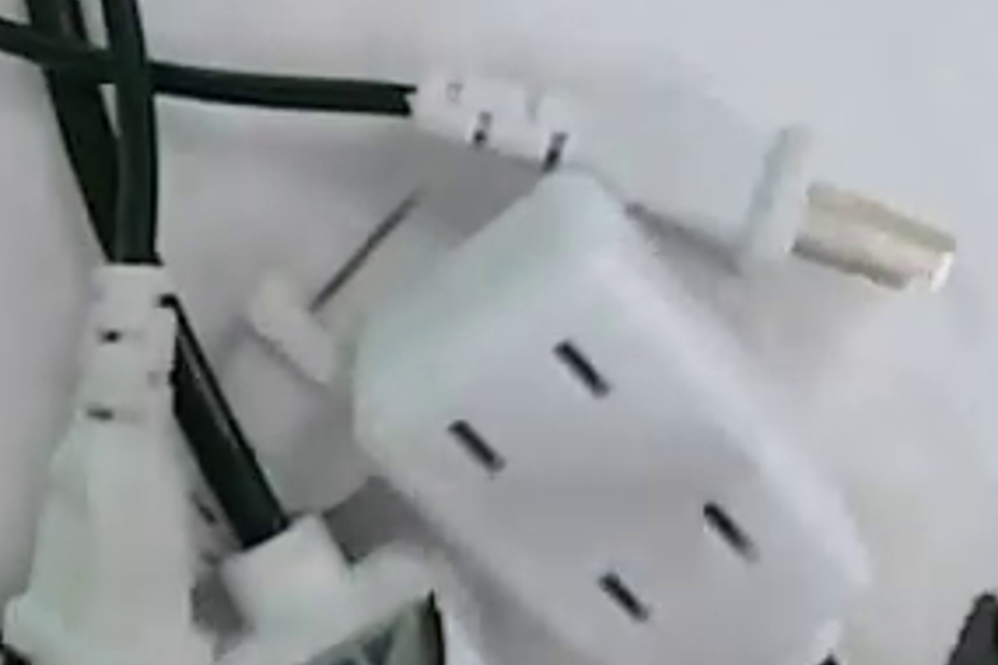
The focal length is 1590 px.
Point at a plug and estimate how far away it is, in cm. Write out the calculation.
Location: (681, 155)
Endpoints: (422, 84), (955, 256)
Size in the image = √((955 - 422)² + (256 - 84)²) = 560 px
True size ≈ 5.0 cm
Distance from the camera = focal length × true size / size in the image = 1590 × 5.0 / 560 = 14.2 cm
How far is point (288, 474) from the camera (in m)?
0.15
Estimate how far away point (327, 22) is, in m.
0.14
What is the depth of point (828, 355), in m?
0.15
